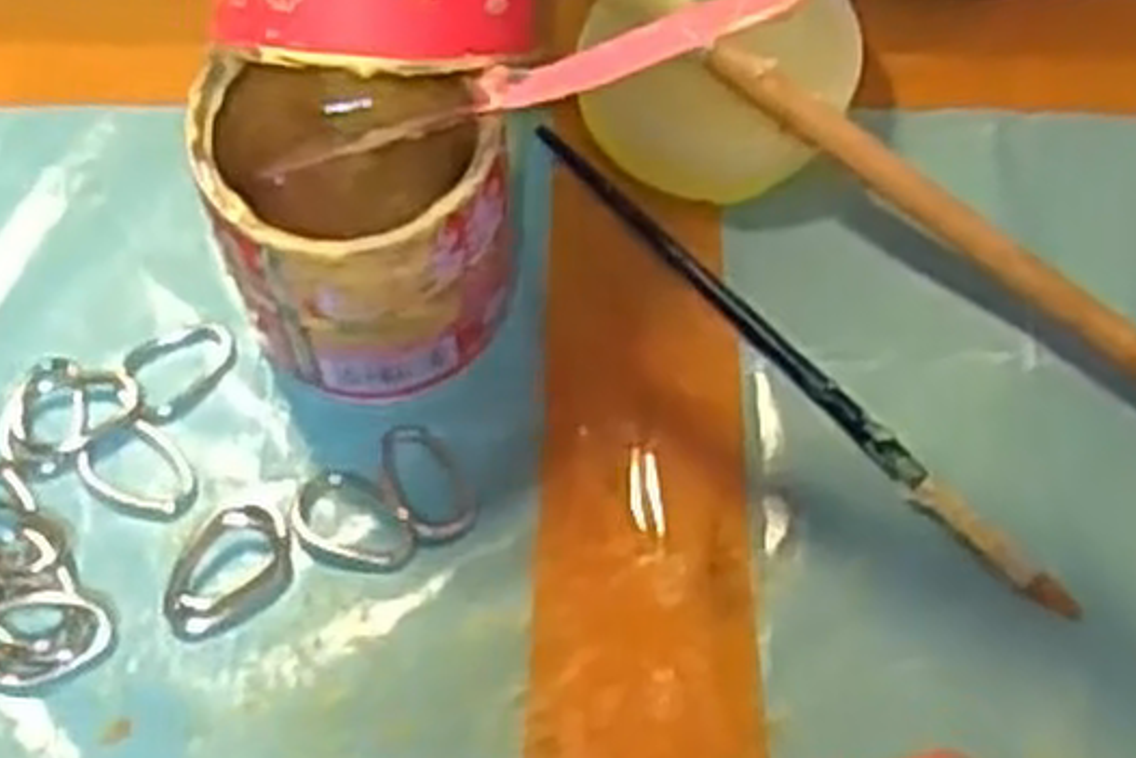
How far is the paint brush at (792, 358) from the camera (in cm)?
38.0
